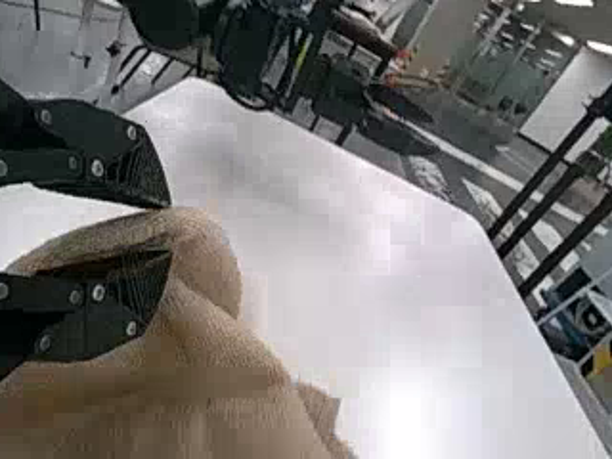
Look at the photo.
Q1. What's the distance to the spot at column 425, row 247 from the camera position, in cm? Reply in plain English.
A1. The image puts the spot at column 425, row 247 at a depth of 61.6 centimeters.

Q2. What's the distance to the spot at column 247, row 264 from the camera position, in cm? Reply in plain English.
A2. The image puts the spot at column 247, row 264 at a depth of 40.3 centimeters.

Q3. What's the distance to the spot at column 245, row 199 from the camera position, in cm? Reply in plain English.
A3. The image puts the spot at column 245, row 199 at a depth of 49.8 centimeters.

